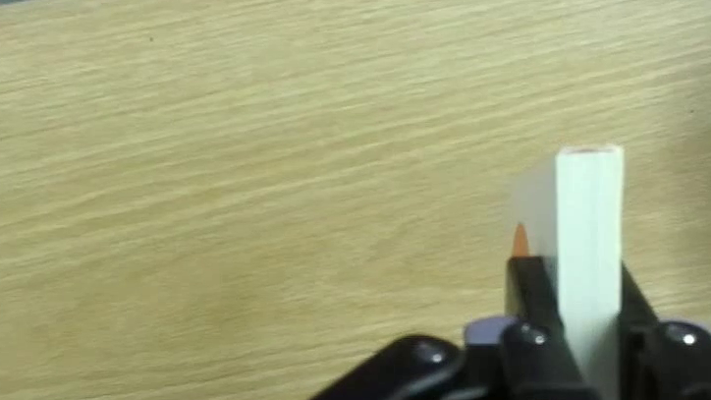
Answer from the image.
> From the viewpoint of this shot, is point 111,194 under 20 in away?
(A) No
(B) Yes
(B)
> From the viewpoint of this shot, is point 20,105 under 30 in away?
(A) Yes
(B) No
(A)
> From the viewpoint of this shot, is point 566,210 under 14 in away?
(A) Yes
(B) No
(A)
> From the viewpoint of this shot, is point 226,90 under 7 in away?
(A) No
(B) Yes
(A)
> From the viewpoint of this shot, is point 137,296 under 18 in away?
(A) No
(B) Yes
(B)
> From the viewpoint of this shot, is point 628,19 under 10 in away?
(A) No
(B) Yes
(A)
